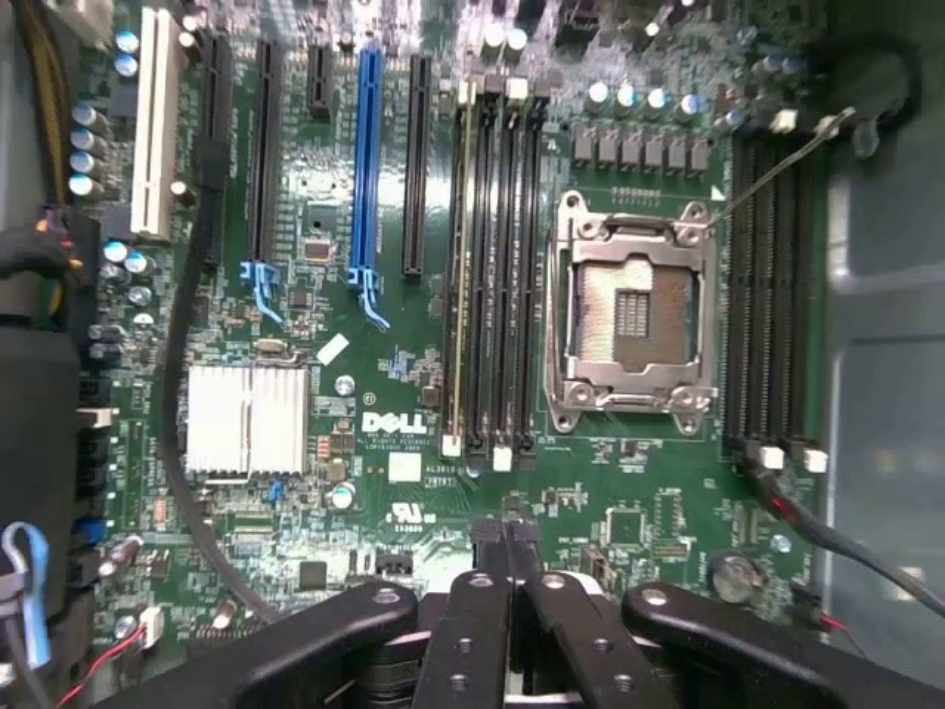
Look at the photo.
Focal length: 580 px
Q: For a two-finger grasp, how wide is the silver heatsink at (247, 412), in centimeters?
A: 4.5 cm
